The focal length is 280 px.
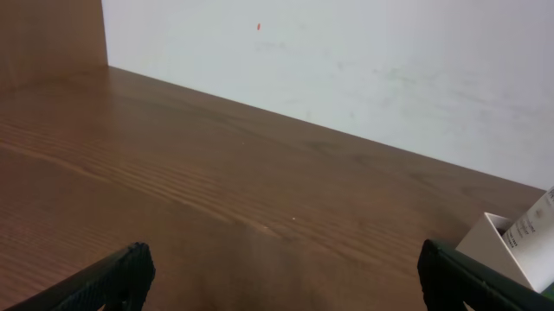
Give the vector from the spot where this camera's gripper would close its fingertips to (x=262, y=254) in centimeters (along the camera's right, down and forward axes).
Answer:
(-1.7, 7.1, 20.5)

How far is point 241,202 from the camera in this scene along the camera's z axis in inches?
14.25

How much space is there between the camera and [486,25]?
46.6 cm

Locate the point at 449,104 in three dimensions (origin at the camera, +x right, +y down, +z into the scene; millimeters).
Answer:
(327, -100, 536)

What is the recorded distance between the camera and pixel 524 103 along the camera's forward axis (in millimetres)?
507

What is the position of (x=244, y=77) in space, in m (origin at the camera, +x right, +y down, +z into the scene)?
(-0.075, -0.170, 0.606)

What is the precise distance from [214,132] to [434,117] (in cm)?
42.8

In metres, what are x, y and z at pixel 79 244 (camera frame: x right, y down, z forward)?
(-0.192, 0.085, 0.267)

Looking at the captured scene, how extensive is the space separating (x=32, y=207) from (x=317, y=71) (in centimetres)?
48.7

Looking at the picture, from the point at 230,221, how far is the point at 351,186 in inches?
8.26

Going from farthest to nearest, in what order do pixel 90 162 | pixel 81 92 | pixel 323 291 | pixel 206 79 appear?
pixel 206 79
pixel 81 92
pixel 90 162
pixel 323 291

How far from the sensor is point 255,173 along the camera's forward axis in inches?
16.68

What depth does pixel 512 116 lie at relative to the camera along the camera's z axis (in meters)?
0.522

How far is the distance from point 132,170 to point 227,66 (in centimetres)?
32.4

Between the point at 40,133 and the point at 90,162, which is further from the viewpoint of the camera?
the point at 40,133

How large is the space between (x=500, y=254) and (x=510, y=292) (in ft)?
0.815

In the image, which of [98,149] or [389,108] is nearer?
[98,149]

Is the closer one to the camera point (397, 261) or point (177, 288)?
point (177, 288)

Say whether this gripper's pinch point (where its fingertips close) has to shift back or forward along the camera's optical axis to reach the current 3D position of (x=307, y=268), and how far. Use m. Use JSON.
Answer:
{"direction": "forward", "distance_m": 0.200}

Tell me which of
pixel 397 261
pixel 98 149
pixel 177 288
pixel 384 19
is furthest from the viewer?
pixel 384 19

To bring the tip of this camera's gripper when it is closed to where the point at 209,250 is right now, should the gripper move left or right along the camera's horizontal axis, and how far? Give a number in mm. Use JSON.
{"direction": "left", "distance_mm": 72}

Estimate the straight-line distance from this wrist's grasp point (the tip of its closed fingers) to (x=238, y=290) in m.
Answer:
0.193

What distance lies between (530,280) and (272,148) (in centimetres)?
36.4

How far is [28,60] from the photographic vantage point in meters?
0.500

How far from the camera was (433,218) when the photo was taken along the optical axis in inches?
16.42

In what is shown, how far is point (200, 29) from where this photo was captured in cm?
57.8

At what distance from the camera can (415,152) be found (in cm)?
59.9
